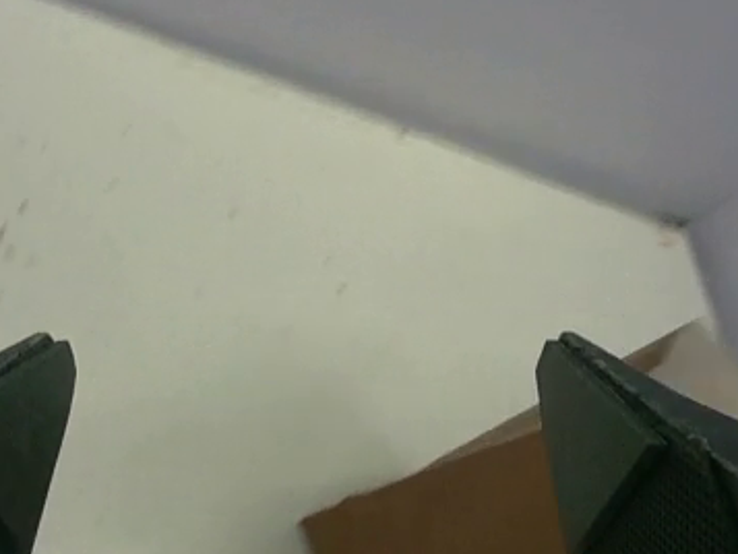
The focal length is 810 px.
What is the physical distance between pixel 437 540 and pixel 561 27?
1.671 feet

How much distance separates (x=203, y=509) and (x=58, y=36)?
387 millimetres

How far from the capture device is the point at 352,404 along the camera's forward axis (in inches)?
24.51

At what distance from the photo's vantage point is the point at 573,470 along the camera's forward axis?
129 mm

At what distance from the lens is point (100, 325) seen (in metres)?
0.535

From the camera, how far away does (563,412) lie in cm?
13.6

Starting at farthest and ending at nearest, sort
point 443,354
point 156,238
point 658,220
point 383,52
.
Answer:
point 658,220, point 383,52, point 443,354, point 156,238

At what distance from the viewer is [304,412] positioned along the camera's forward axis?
595 millimetres

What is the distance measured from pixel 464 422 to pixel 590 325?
229 millimetres

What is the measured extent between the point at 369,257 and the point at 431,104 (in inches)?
8.36

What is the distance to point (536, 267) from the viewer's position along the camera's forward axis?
834mm

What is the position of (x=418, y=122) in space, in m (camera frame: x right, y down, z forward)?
(0.052, -0.163, 0.852)

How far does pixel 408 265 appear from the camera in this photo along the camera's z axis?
72.8 cm

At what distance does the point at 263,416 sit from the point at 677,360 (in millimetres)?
281

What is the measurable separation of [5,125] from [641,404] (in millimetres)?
561

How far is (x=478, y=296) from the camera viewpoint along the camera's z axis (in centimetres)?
76.2

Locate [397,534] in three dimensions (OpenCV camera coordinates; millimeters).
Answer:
(17, 150, 475)

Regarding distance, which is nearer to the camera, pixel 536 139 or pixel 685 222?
pixel 536 139

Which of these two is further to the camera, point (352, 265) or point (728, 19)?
point (728, 19)

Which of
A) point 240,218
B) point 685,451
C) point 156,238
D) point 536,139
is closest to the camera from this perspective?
point 685,451

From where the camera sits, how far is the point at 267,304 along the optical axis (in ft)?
2.039

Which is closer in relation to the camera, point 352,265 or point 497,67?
point 352,265

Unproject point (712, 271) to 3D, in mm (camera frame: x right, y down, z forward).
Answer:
(444, -7, 1058)
